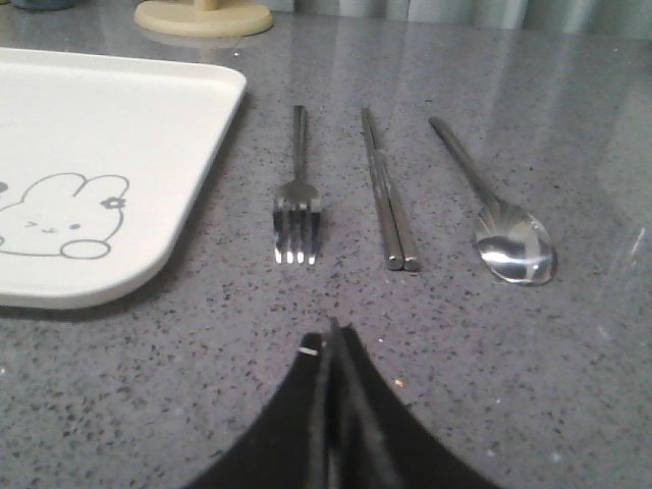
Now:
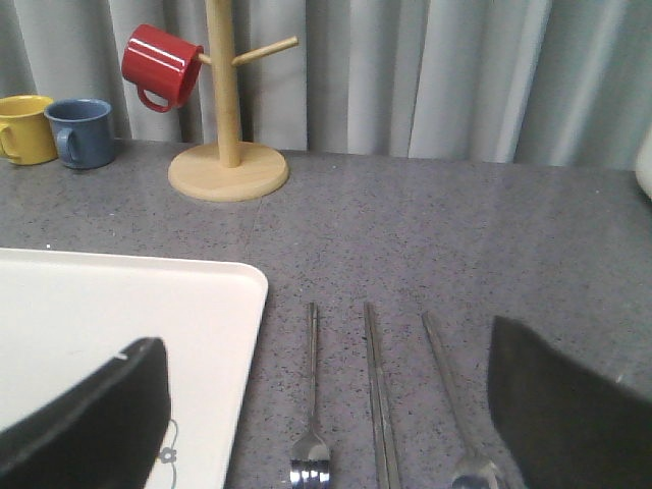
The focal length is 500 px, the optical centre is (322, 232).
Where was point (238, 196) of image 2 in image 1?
[215, 32]
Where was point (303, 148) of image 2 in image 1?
[288, 9]
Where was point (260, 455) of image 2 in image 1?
[233, 210]
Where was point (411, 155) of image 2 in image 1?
[410, 19]
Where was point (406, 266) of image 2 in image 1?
[409, 87]
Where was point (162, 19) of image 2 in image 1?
out of view
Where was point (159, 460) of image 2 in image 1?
[102, 206]
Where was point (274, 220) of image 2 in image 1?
[256, 52]
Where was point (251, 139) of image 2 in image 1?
out of view
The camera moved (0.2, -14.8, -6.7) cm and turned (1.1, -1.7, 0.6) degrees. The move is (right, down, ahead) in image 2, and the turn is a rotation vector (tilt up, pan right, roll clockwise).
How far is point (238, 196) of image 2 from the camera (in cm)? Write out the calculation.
Match in image 1: (215, 32)
Lens distortion: small
Without the rotation = (215, 32) rotated by (-1.1, 1.7, -0.6) degrees = (229, 45)
Disparity in y = 45 − 196 = -151 px
Pixels from centre = 45 − 232 = -187 px
Depth = (focal length × move down − pixels from centre × move ahead) ÷ disparity = (500 × (-14.8) − (-187) × (-6.7)) ÷ (-151) = (-7400 − 1252.9) ÷ (-151) = -8652.9 ÷ (-151) = 57.3 cm
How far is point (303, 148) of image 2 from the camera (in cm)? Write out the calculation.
Match in image 1: (288, 9)
Lens distortion: small
Without the rotation = (288, 9) rotated by (-1.1, 1.7, -0.6) degrees = (301, 21)
Disparity in y = 21 − 148 = -127 px
Pixels from centre = 21 − 232 = -211 px
Depth = (focal length × move down − pixels from centre × move ahead) ÷ disparity = (500 × (-14.8) − (-211) × (-6.7)) ÷ (-127) = (-7400 − 1413.7) ÷ (-127) = -8813.7 ÷ (-127) = 69.4 cm
